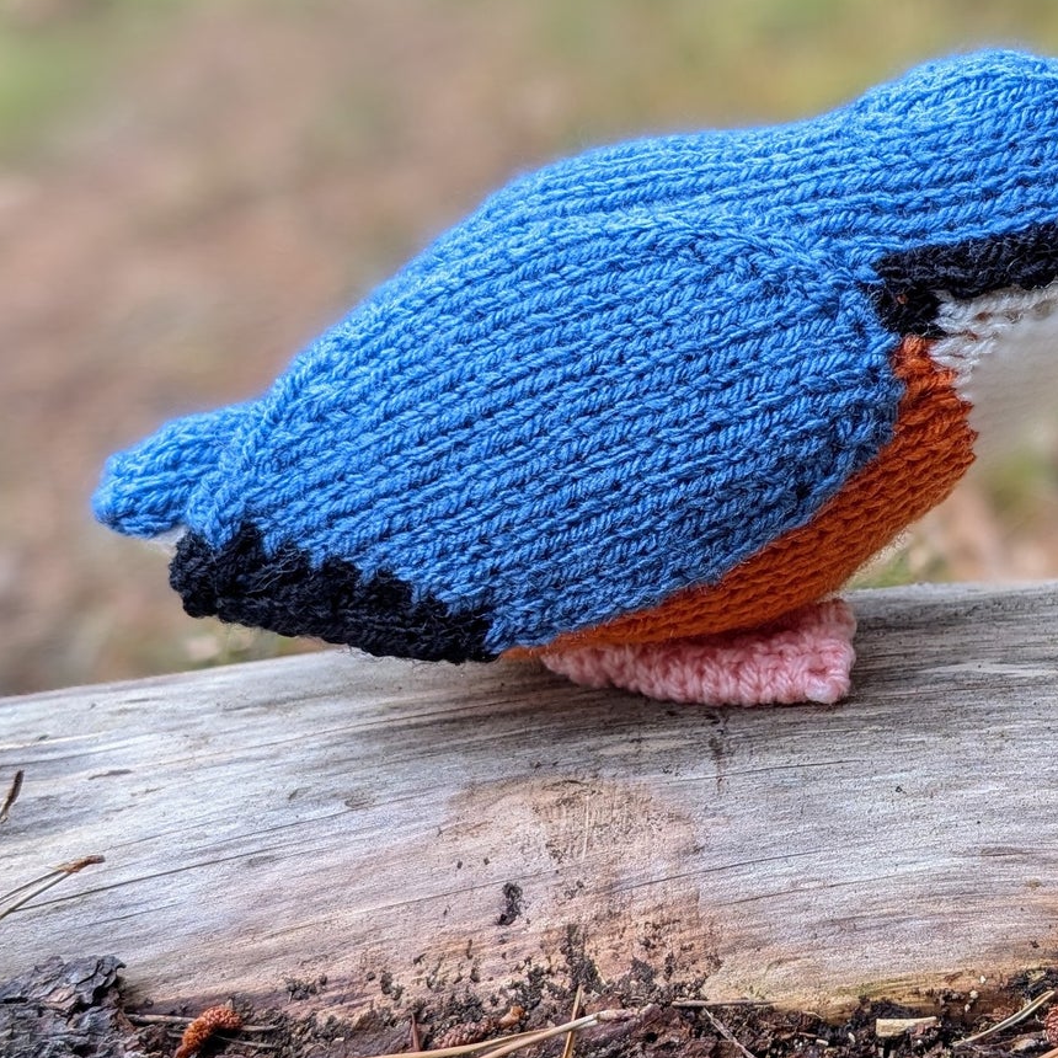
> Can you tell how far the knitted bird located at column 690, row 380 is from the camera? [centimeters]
22.7 cm.
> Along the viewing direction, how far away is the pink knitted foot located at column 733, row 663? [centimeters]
25.3 cm.
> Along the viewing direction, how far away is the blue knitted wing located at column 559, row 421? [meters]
0.228 m.
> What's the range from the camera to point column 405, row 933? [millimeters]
229 mm.
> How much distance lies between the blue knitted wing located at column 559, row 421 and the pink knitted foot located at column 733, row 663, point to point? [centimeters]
4.3 cm.
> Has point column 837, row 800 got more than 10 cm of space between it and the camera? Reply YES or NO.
YES.
